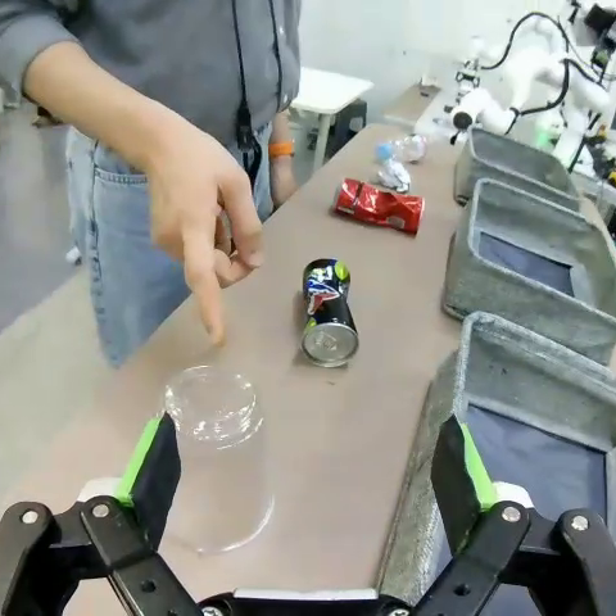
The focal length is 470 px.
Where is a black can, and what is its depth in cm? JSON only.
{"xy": [331, 334], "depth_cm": 40.1}
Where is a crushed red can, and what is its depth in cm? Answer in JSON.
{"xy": [362, 202], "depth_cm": 63.1}
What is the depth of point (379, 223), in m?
0.648
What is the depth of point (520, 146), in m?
0.893
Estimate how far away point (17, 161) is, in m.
2.752
